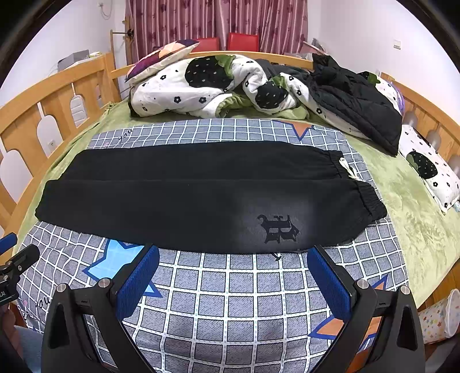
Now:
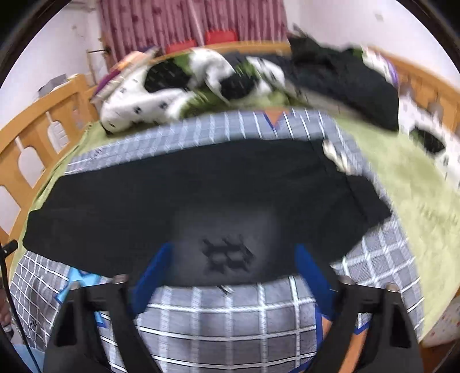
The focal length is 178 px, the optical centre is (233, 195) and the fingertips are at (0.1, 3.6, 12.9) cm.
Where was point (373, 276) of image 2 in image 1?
[373, 257]
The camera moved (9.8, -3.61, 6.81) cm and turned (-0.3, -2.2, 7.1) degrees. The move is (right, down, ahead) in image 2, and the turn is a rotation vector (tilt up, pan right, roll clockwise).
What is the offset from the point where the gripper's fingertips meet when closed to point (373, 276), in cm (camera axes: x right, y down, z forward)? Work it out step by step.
In image 1: (373, 257)
Lens distortion: too large to triangulate
Depth ≈ 17.9 cm
Right of the camera ≈ 20.6 cm
Down from the camera ≈ 12.0 cm
From the fingertips = (right, down, depth) - fingertips = (20.6, 12.0, 17.9) - (0.1, 3.6, 12.9) = (20.5, 8.4, 5.0) cm
If I closed now, would that point be between the fingertips? no
